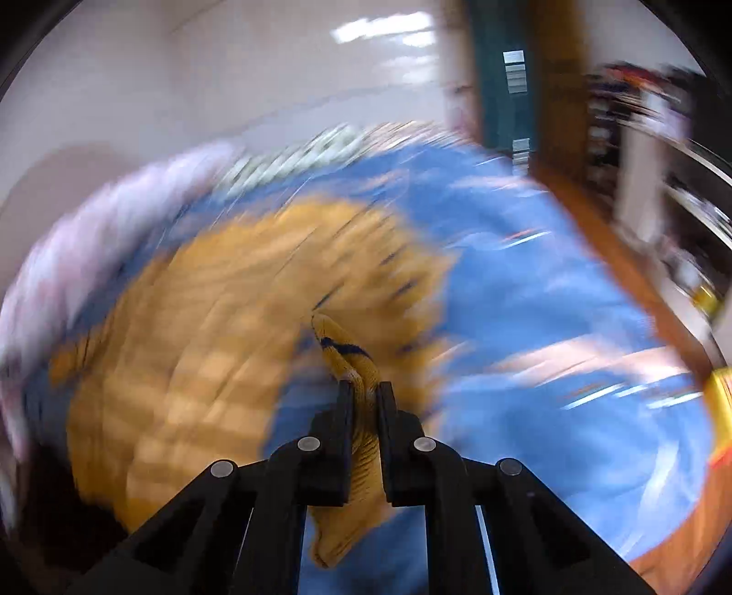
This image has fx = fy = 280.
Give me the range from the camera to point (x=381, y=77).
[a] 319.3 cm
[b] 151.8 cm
b

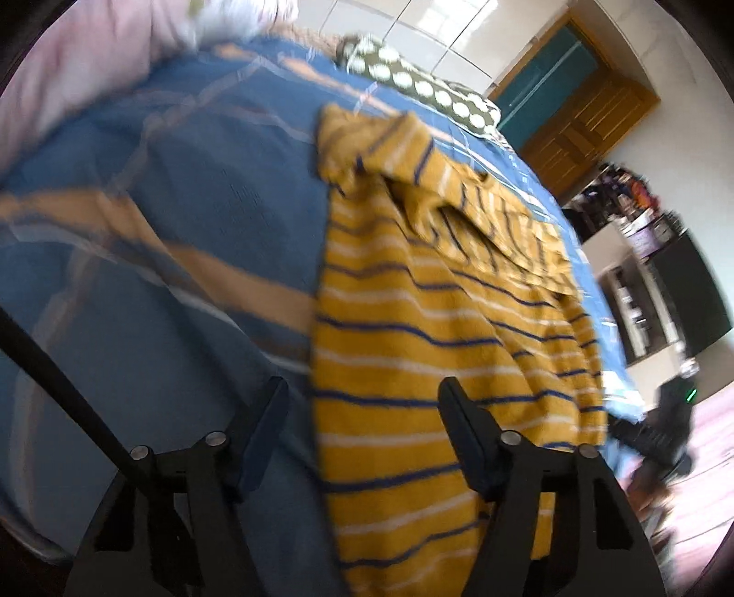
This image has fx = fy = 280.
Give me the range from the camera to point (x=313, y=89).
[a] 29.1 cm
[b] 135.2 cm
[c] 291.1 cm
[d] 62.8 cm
a

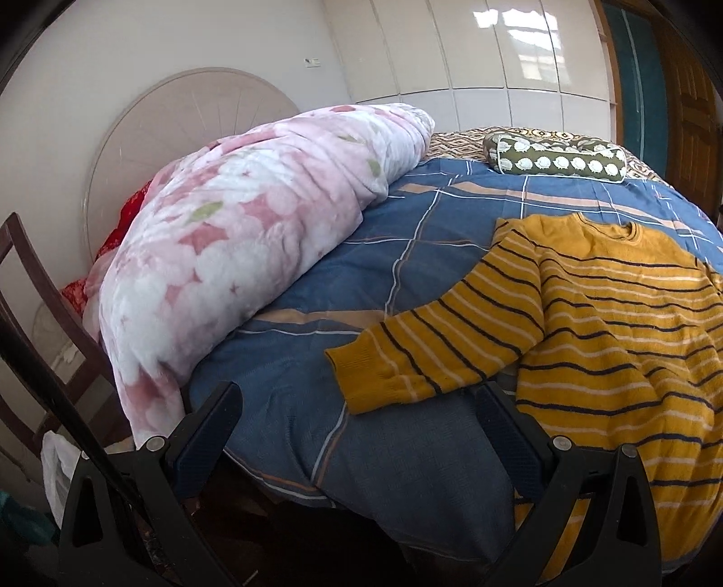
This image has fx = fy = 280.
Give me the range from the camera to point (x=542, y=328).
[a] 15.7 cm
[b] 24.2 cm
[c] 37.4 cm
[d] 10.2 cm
b

